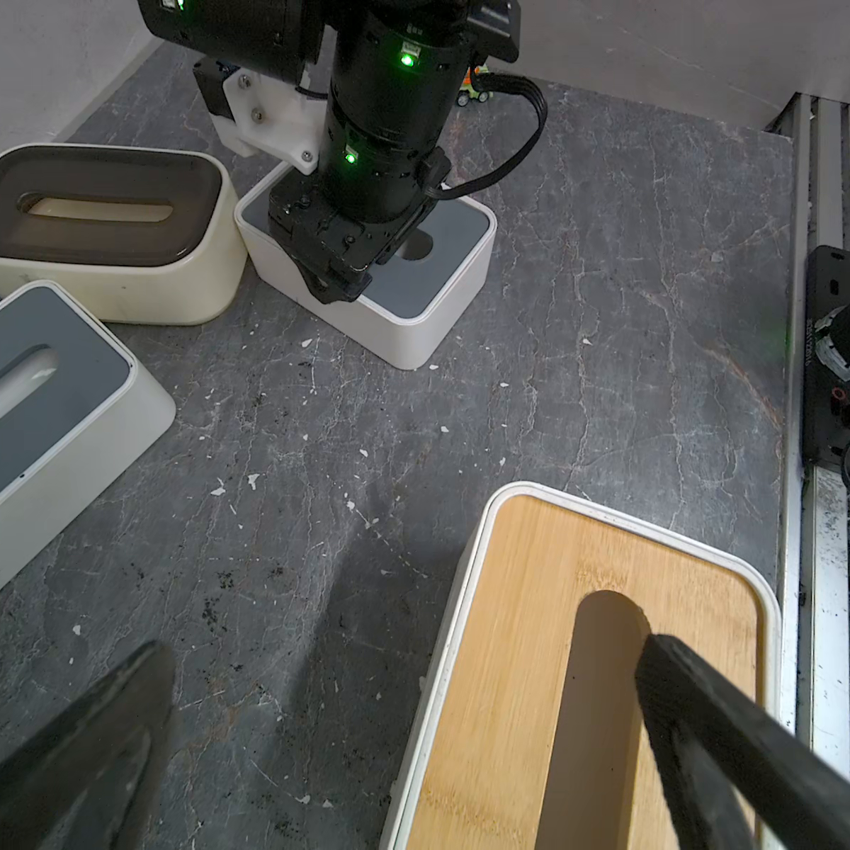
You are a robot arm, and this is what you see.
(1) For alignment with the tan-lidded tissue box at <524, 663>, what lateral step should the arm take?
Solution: right: 1.8 in
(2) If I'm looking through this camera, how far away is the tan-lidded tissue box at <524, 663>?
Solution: 7.3 in
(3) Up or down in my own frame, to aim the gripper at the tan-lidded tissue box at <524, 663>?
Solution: down
